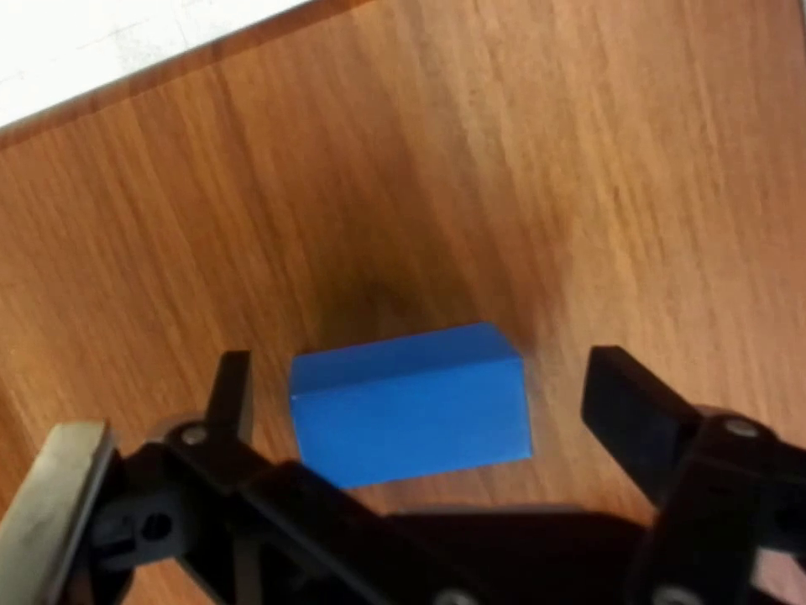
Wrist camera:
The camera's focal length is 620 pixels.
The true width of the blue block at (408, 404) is 3.6 cm.
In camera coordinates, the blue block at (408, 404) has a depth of 15.3 cm.
